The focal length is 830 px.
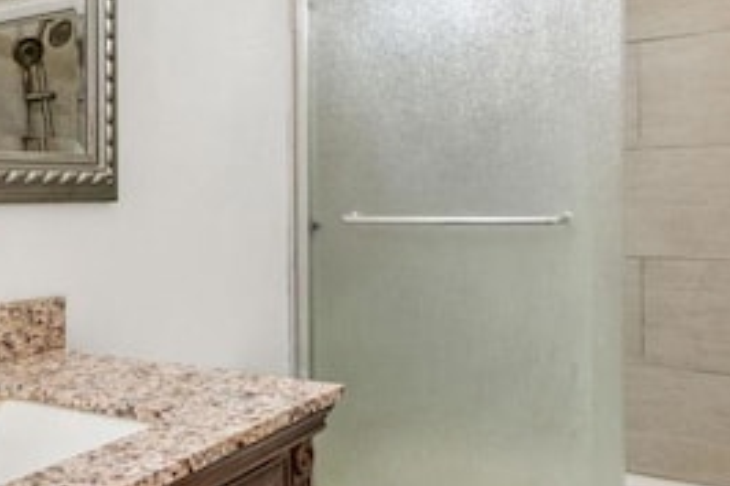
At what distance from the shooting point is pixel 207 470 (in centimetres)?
95

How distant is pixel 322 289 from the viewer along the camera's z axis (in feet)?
7.44

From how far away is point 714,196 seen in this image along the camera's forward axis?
8.39ft

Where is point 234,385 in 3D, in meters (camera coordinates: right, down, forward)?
(-0.19, 0.21, 1.20)

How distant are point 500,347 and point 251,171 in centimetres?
74

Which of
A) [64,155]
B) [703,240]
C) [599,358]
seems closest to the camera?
[64,155]

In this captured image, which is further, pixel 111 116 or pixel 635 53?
pixel 635 53

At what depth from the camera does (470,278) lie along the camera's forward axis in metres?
2.12

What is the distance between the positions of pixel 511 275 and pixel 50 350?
1131mm

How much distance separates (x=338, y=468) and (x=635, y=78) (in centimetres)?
144

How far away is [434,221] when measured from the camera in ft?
7.03

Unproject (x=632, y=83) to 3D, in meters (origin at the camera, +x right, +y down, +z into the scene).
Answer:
(0.77, -0.48, 2.63)

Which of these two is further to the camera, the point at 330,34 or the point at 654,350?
the point at 654,350

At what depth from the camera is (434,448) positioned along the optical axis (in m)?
2.16

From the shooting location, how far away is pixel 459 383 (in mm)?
2140

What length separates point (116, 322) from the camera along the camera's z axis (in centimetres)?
156

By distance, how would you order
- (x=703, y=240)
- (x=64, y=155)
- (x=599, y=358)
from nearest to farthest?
1. (x=64, y=155)
2. (x=599, y=358)
3. (x=703, y=240)

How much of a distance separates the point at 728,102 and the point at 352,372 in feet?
4.31

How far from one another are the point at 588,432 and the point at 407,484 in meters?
0.47

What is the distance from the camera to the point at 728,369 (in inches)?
101

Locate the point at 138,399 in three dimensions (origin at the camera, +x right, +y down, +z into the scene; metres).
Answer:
(-0.31, 0.22, 1.11)

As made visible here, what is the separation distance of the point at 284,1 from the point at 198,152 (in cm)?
59

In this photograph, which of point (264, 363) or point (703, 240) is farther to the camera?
point (703, 240)
